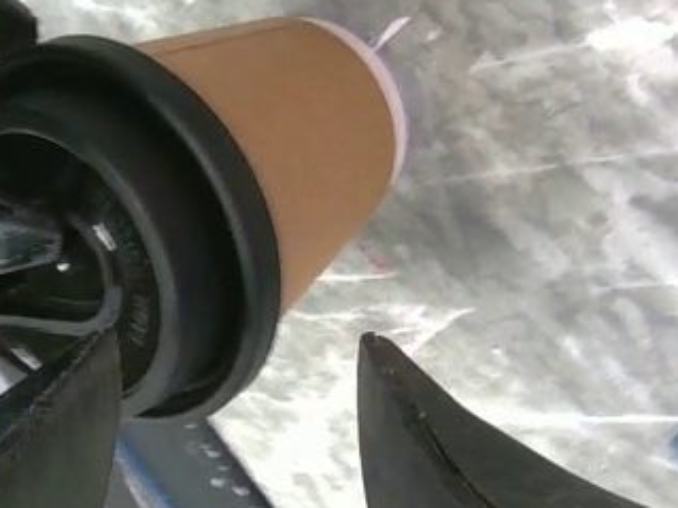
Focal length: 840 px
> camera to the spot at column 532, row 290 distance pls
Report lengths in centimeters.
24.0
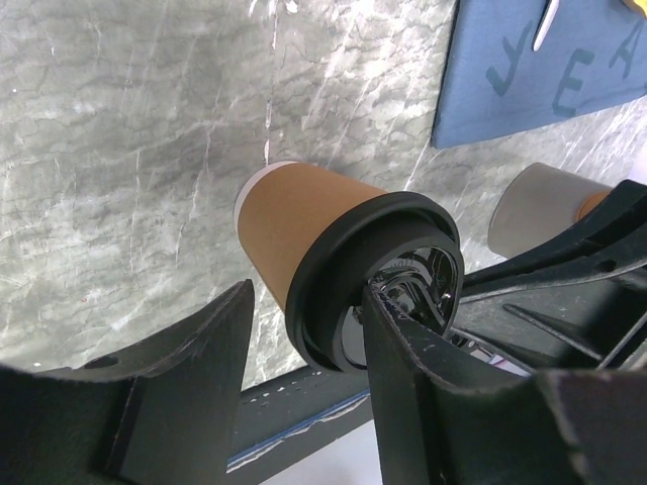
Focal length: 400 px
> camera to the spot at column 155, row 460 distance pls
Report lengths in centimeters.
6.9
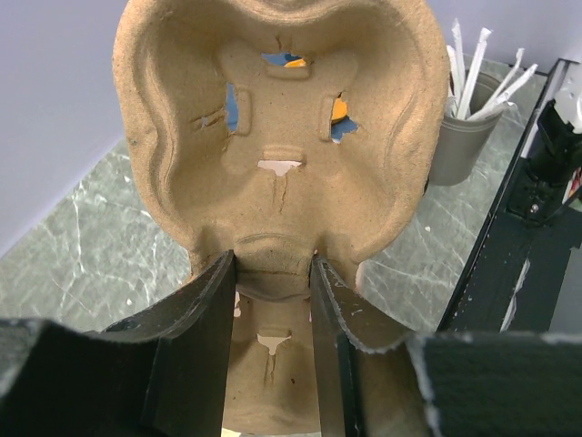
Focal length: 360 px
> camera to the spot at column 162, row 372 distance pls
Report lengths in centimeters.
5.9
